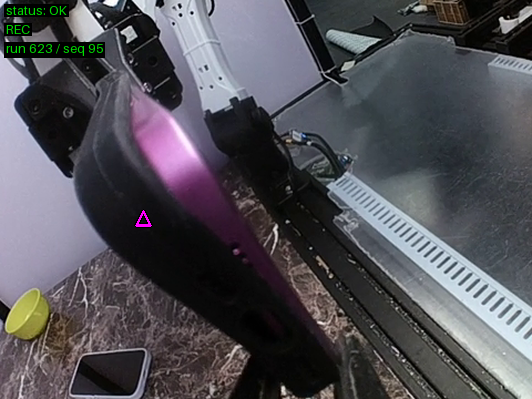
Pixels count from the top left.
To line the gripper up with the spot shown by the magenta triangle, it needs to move 0.02 m to the left.
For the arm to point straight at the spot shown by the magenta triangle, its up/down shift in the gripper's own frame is 0.06 m up.
